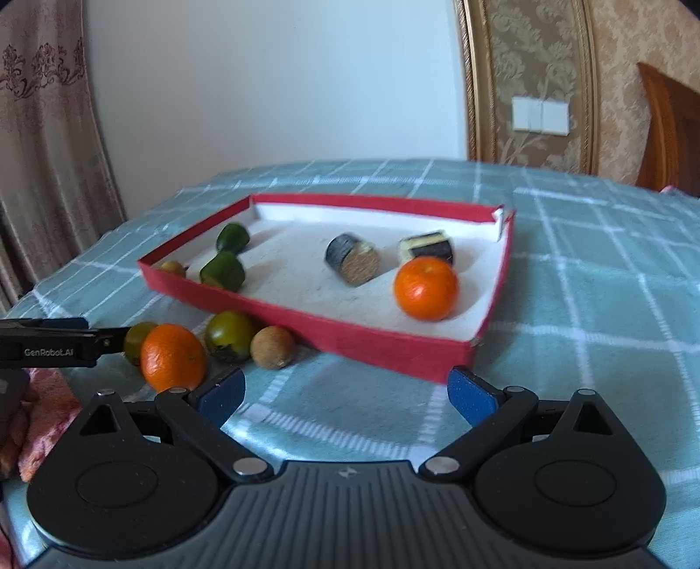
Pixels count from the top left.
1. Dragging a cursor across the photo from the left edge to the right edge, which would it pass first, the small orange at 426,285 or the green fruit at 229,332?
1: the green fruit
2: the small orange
1: the green fruit
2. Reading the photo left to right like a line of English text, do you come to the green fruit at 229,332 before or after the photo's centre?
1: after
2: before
2: before
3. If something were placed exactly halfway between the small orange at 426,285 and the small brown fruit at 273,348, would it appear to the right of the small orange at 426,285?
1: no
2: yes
1: no
